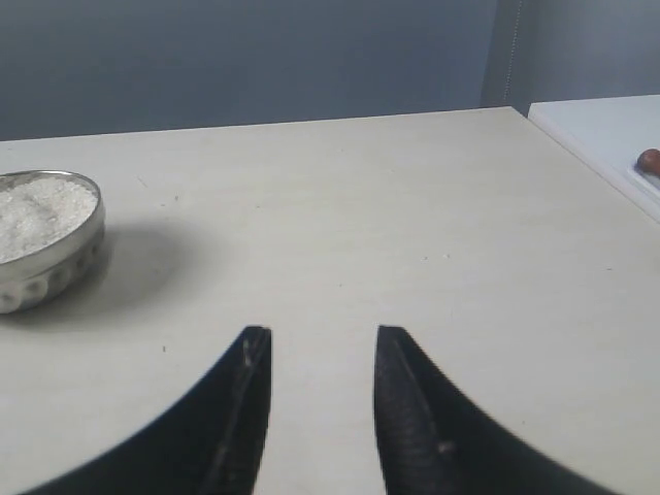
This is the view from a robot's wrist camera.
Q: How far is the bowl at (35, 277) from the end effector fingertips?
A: 302 millimeters
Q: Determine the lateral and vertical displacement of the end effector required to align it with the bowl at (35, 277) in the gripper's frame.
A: 196 millimeters to the left / 83 millimeters down
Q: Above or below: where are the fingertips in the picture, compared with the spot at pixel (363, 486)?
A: above
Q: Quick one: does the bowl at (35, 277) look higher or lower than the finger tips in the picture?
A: higher
